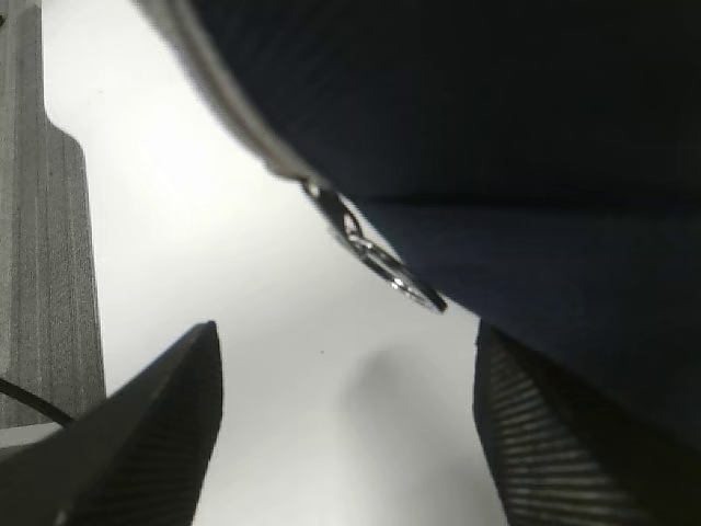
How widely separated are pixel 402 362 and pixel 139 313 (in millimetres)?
114

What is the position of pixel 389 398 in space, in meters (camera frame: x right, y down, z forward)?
(0.011, 0.048, 0.166)

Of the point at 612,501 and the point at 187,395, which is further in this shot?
the point at 187,395

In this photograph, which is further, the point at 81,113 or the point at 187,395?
the point at 81,113

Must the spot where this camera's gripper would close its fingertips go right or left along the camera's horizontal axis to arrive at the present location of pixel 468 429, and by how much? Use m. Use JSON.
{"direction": "right", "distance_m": 0.034}

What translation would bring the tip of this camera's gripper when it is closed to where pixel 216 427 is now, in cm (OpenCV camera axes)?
(-2.7, 1.3, -1.0)

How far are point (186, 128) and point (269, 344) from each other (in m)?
0.125

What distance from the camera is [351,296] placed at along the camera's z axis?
18.7 centimetres

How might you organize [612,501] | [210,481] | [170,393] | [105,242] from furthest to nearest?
[105,242] > [210,481] > [170,393] > [612,501]

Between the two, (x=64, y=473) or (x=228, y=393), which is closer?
(x=64, y=473)

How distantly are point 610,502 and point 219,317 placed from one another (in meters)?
0.163

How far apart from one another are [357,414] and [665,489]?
0.378 ft

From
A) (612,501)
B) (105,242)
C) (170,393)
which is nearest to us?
(612,501)

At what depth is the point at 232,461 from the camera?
176 mm

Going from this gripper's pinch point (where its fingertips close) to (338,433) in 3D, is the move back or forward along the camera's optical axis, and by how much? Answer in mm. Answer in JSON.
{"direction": "forward", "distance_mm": 46}

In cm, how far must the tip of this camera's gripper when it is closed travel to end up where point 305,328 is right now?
6.9

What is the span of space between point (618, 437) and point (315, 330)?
0.123m

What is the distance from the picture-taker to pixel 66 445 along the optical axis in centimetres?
7.3

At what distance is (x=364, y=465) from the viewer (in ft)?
0.527

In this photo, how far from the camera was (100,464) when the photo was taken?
0.223 ft

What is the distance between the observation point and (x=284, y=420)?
176 mm

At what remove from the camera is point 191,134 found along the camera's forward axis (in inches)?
10.11

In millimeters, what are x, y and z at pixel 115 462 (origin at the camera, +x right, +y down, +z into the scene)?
(-30, 28, 68)

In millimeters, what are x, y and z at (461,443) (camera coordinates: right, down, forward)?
(31, 57, 153)

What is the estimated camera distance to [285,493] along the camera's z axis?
0.544 ft

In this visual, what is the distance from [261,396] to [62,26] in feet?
0.990

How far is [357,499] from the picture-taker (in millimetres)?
157
